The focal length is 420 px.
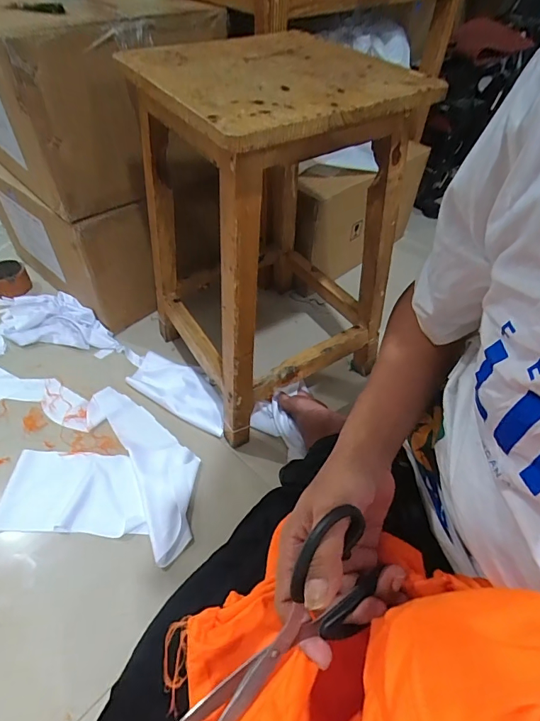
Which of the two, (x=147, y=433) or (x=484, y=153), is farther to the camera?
(x=147, y=433)

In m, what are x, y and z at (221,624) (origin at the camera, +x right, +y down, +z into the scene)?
(-0.044, 0.237, 0.378)

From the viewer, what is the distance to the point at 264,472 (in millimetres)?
691

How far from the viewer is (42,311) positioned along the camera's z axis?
84.6 cm

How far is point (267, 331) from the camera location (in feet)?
3.02

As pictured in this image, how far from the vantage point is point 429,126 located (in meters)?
1.08

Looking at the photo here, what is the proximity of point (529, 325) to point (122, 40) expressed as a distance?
59.4 cm

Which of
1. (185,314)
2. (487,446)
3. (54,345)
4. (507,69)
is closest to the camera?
(487,446)

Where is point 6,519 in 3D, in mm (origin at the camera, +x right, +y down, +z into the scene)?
(-389, 235, 620)

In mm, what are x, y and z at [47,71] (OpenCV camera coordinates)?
(-271, -351, 511)

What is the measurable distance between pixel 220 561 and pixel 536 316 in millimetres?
439

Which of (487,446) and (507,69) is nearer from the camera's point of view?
(487,446)

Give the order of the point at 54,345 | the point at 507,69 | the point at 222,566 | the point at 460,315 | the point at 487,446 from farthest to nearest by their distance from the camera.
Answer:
the point at 507,69, the point at 54,345, the point at 222,566, the point at 460,315, the point at 487,446

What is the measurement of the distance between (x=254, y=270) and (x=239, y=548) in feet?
1.12

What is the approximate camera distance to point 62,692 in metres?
0.50

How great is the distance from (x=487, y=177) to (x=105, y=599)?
2.106 ft

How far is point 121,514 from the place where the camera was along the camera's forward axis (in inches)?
25.01

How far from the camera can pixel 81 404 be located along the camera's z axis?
29.95 inches

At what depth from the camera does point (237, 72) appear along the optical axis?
461 mm

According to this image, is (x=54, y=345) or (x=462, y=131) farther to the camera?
(x=462, y=131)

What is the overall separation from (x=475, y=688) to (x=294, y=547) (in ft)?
0.47

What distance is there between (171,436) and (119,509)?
0.14 meters

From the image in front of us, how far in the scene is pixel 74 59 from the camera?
19.27 inches
